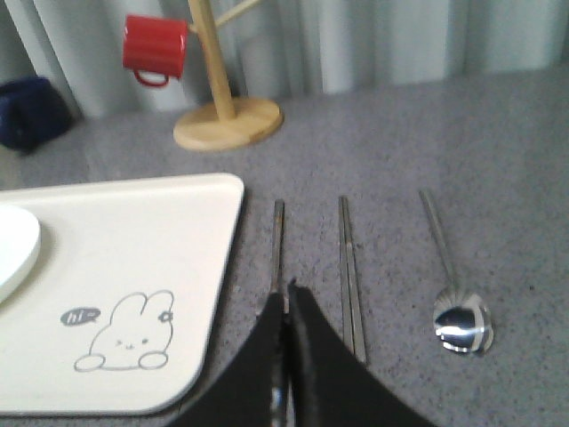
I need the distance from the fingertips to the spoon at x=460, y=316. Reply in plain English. My estimate: 21.9 cm.
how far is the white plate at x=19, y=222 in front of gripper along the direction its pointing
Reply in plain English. That'd be 31.6 cm.
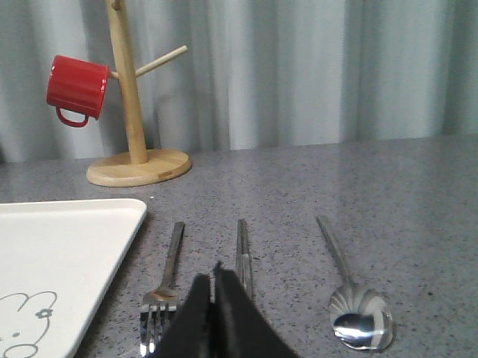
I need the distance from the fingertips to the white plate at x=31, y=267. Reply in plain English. My estimate: 28.7 cm.
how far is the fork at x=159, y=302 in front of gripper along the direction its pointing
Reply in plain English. That'd be 12.5 cm.
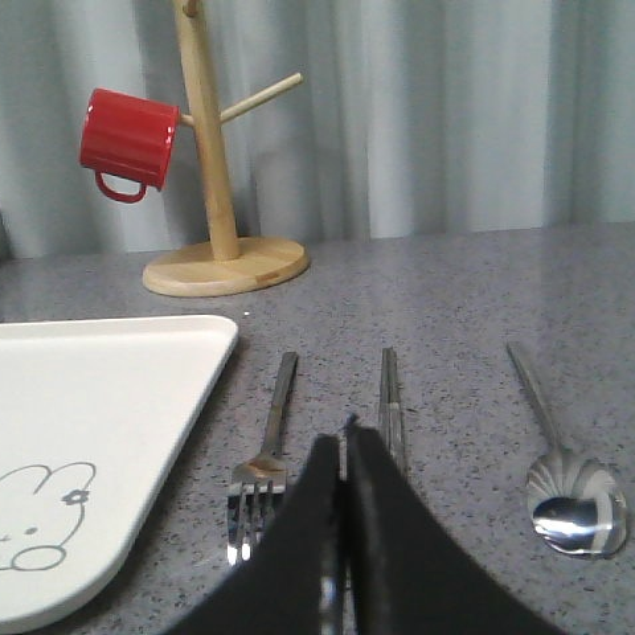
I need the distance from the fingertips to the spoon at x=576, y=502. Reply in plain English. My estimate: 17.1 cm.
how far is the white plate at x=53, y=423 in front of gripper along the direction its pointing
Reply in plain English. That'd be 21.2 cm.
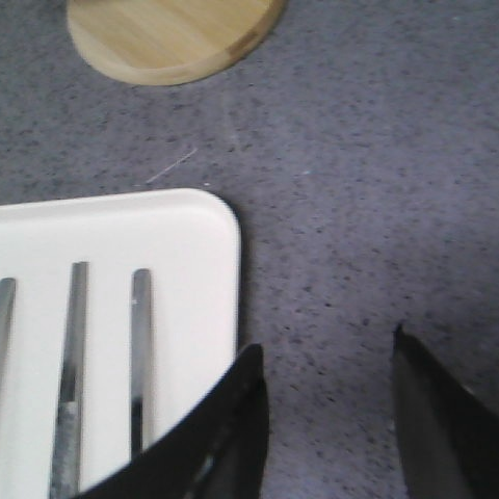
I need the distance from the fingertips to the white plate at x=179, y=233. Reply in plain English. My estimate: 19.4 cm.
